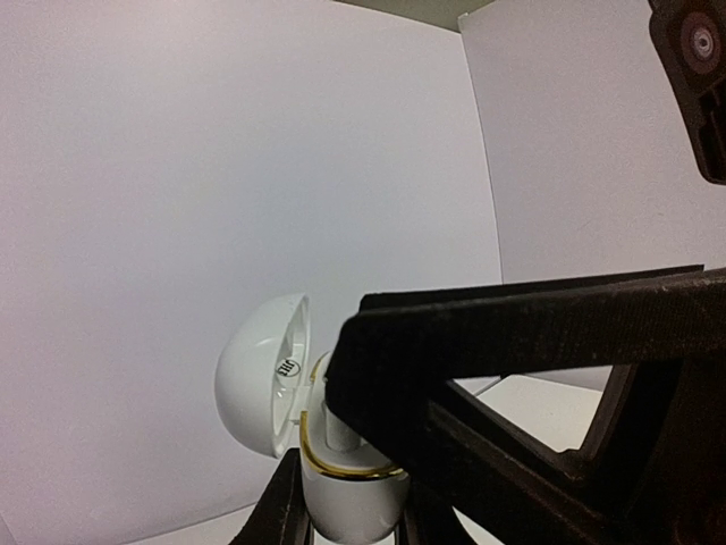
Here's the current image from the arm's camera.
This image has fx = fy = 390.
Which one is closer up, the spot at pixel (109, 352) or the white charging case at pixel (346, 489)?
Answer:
The white charging case at pixel (346, 489).
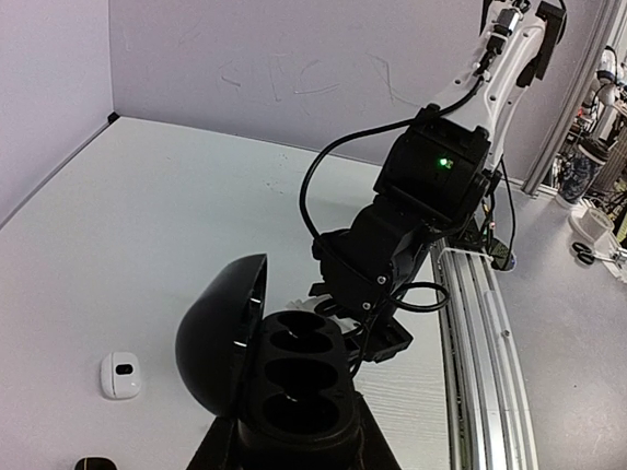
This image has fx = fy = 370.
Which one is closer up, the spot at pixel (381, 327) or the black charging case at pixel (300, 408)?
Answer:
The black charging case at pixel (300, 408).
